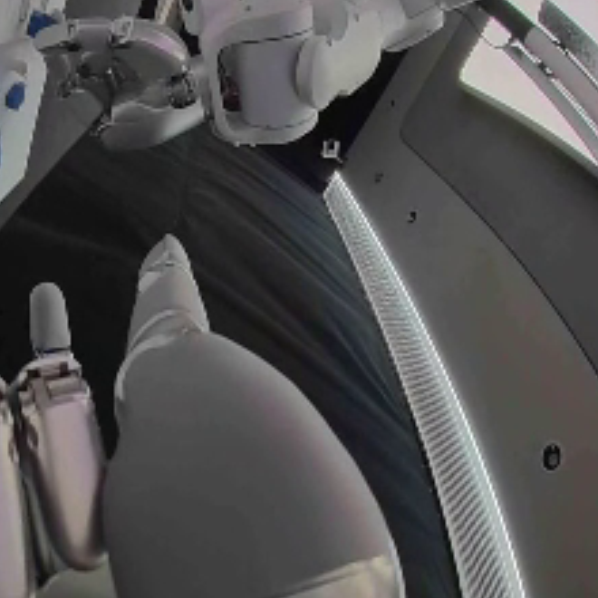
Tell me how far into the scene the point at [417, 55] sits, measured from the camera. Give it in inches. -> 113 inches
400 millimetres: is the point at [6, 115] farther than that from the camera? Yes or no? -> no
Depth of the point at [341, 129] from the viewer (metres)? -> 3.24 metres
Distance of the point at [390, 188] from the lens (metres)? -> 2.61 metres
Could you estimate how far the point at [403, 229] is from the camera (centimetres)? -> 233 centimetres
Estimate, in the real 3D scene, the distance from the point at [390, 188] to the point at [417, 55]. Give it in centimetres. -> 108 centimetres
